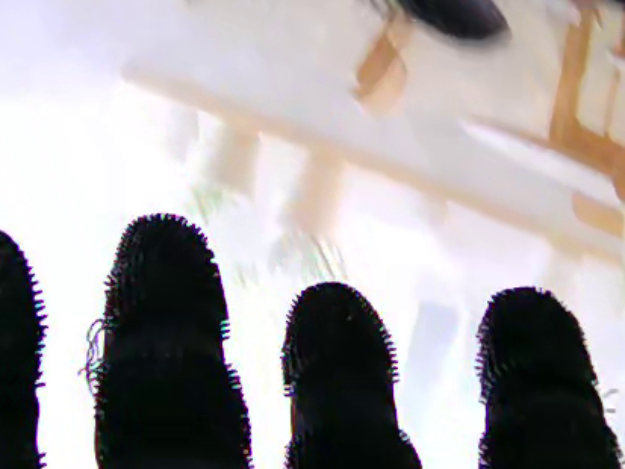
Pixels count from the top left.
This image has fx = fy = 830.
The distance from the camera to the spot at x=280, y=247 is 50.7 cm.
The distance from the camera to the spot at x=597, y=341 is 62.1 cm.
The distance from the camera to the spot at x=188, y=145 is 47.7 cm.
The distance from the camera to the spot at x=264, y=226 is 50.2 cm.
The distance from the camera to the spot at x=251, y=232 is 49.9 cm.
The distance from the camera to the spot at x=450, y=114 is 55.3 cm.
